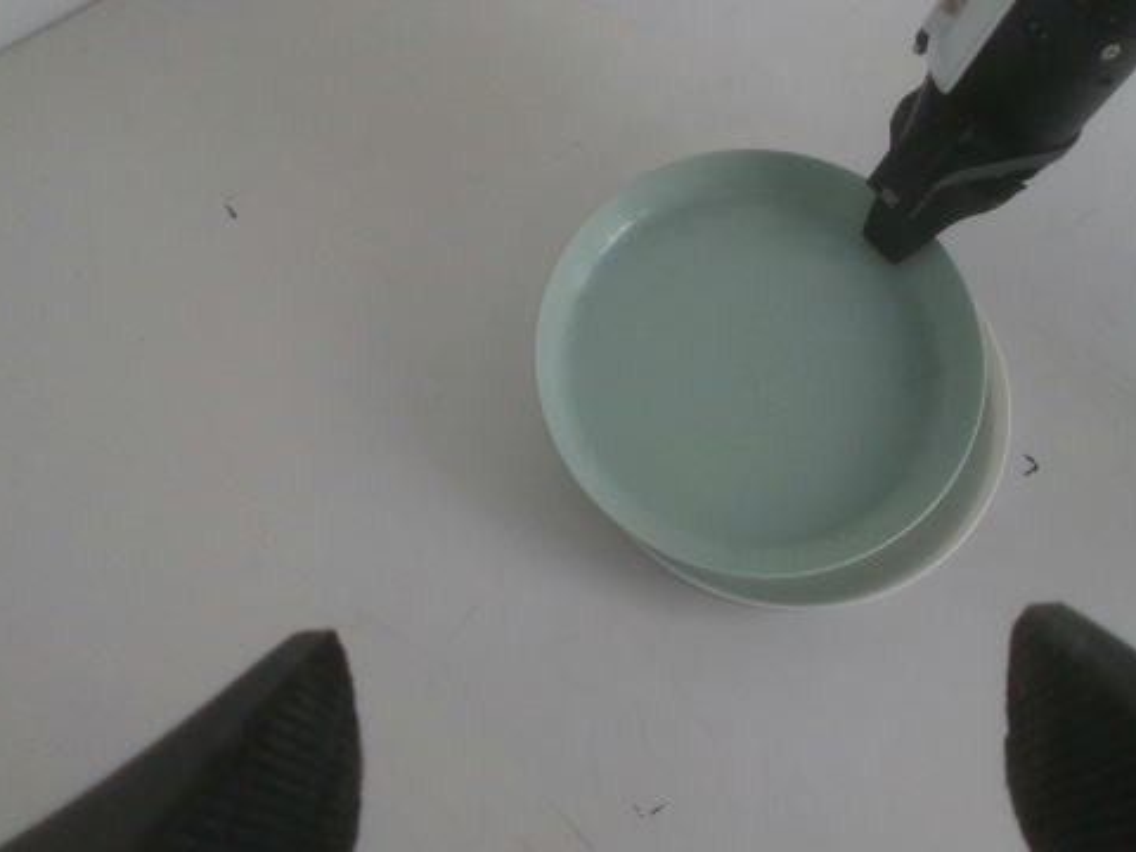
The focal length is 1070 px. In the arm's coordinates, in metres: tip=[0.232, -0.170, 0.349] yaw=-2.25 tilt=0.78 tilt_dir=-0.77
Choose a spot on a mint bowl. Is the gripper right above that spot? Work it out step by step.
Mint bowl: pixel (741, 356)
Where the gripper would land: (608, 842)
Gap right in the picture ≈ 0.054 m
Gap up in the picture ≈ 0.181 m
Picture right, in the arm's axes = (cos(yaw), sin(yaw)) = (cos(-2.25), sin(-2.25)) = (-0.628, -0.778)
Picture up, in the arm's axes = (-sin(yaw), cos(yaw)) = (0.778, -0.628)
Move = gap right × picture right + gap up × picture up = 0.054 × (-0.628, -0.778) + 0.181 × (0.778, -0.628) = (0.107, -0.156) m
New position = tip + move = (0.232, -0.170) + (0.107, -0.156) = (0.339, -0.326) m
Length of the move = √(0.107² + (-0.156)²) = 0.189 m
Lined up (within 0.02 m)? 0.189 ≥ 0.02, so no
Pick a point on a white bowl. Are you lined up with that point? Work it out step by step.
White bowl: pixel (980, 474)
Where the gripper would land: (608, 842)
Gap right in the picture ≈ 0.151 m
Gap up in the picture ≈ 0.133 m
Picture right, in the arm's axes = (cos(yaw), sin(yaw)) = (cos(-2.25), sin(-2.25)) = (-0.628, -0.778)
Picture up, in the arm's axes = (-sin(yaw), cos(yaw)) = (0.778, -0.628)
Move = gap right × picture right + gap up × picture up = 0.151 × (-0.628, -0.778) + 0.133 × (0.778, -0.628) = (0.009, -0.201) m
New position = tip + move = (0.232, -0.170) + (0.009, -0.201) = (0.241, -0.371) m
Length of the move = √(0.009² + (-0.201)²) = 0.201 m
Lined up (within 0.02 m)? 0.201 ≥ 0.02, so no
